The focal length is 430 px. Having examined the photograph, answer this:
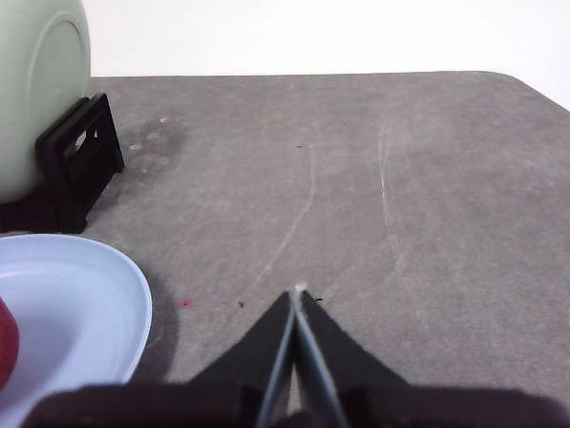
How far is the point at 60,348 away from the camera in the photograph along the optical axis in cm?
26.1

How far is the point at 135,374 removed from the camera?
0.25 m

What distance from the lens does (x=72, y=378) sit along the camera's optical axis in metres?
0.24

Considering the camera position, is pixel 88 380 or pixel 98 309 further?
pixel 98 309

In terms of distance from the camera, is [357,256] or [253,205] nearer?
[357,256]

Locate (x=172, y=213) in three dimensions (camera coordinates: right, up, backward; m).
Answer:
(-0.099, 0.000, -0.383)

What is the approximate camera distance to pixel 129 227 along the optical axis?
0.36 m

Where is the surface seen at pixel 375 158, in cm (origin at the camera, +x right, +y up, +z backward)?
(9.9, 6.1, -46.9)

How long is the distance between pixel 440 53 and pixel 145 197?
0.54m

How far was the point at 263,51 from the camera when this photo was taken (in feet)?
2.28

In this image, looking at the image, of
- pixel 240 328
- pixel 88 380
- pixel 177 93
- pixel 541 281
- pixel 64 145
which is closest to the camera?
pixel 88 380

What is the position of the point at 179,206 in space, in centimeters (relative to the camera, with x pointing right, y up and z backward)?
(-9.5, 0.6, -39.1)

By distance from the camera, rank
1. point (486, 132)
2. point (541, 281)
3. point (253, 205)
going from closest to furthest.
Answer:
1. point (541, 281)
2. point (253, 205)
3. point (486, 132)

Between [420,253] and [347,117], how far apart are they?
0.29 meters

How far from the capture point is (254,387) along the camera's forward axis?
0.07 meters

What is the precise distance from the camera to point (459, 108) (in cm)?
59.0

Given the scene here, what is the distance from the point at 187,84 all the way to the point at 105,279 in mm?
458

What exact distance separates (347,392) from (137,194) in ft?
1.23

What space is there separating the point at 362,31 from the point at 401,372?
1.892 feet

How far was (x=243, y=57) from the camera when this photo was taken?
701 mm

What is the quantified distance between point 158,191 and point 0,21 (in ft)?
0.61

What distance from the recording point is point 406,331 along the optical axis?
10.60 inches

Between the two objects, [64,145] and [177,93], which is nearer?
[64,145]
